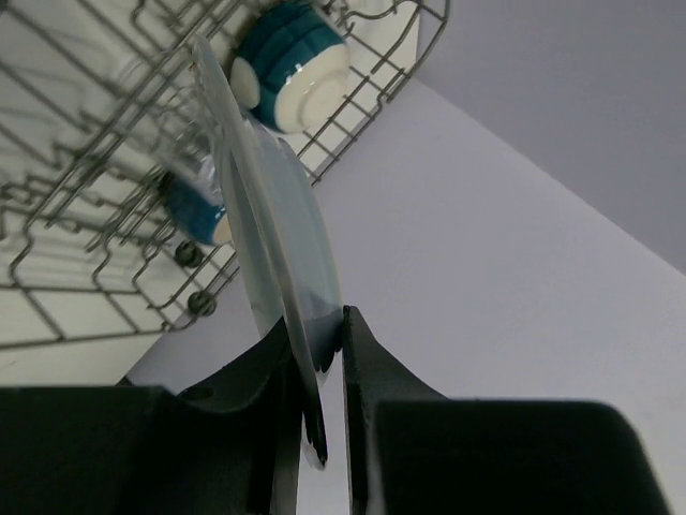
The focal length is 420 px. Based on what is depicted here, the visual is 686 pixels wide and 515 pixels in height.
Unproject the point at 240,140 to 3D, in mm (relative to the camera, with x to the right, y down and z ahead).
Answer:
(-30, -36, 124)

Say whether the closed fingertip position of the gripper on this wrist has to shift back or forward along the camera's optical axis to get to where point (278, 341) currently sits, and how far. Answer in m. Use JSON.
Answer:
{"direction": "back", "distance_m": 0.045}

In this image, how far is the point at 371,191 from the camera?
0.69m

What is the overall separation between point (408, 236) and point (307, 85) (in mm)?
370

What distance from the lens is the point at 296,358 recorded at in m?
0.10

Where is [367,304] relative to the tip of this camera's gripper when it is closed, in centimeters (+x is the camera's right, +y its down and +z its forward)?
(4.7, 5.1, 51.6)

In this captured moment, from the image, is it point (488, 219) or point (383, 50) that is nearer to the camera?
point (383, 50)

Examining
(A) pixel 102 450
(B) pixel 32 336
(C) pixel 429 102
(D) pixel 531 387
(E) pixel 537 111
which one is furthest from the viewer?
(C) pixel 429 102

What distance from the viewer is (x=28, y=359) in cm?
43.1

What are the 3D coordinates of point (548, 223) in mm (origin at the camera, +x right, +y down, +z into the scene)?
(322, -57, 649)

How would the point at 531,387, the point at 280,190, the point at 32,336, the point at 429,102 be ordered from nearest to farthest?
the point at 280,190 → the point at 32,336 → the point at 531,387 → the point at 429,102

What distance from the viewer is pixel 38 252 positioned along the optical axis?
34.3 cm

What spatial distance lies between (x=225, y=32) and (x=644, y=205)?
21.48 inches

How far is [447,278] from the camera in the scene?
2.152ft

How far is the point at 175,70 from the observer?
1.023 feet

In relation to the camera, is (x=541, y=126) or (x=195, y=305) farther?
(x=541, y=126)

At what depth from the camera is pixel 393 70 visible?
0.63 meters

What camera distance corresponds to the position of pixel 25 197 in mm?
299

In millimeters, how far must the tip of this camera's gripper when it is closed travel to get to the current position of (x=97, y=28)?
243

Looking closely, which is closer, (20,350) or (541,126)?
(20,350)

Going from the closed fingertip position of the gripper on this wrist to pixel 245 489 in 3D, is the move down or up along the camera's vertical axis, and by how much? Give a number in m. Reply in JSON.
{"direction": "down", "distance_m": 0.018}

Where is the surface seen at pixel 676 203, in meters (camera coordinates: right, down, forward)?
(0.404, -0.069, 0.499)

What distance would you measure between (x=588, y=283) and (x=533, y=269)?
0.08 metres

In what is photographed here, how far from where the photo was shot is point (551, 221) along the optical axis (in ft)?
2.13

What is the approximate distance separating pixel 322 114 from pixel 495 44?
0.27 metres

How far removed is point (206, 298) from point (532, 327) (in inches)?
18.47

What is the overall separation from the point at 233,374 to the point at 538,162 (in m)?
0.67
